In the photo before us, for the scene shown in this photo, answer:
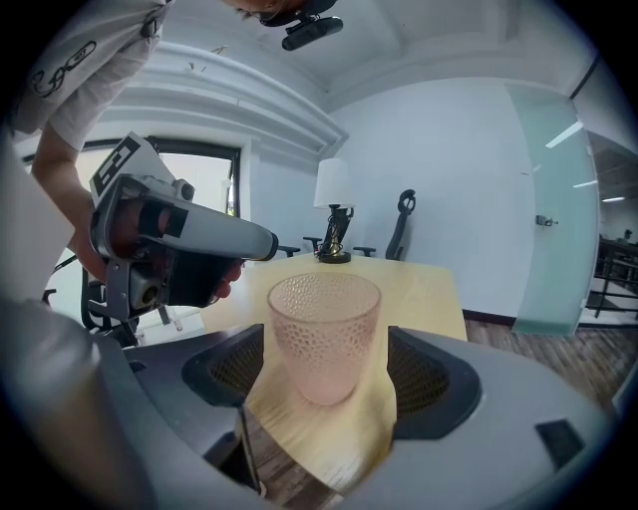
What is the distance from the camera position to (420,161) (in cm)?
112.8

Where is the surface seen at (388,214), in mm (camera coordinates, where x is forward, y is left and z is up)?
(1429, -694, 402)

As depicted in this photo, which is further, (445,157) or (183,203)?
(445,157)

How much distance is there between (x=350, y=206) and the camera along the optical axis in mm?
532

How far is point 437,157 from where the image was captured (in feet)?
3.353

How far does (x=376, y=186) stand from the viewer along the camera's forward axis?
1455 millimetres

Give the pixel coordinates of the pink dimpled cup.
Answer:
(324, 335)

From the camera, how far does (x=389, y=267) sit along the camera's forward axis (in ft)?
1.547

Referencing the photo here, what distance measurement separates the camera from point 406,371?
2.25 inches

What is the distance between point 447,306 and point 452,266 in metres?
1.311

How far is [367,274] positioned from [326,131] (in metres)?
1.825

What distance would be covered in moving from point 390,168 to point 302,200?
3.420ft

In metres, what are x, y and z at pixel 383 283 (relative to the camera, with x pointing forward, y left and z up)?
(0.345, -0.153, -0.070)

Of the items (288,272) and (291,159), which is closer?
(288,272)

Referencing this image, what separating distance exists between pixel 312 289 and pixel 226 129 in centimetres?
169.0

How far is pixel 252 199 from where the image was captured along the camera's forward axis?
1.314m

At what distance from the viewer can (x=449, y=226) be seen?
3.550ft

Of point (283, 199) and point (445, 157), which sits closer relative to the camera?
point (445, 157)
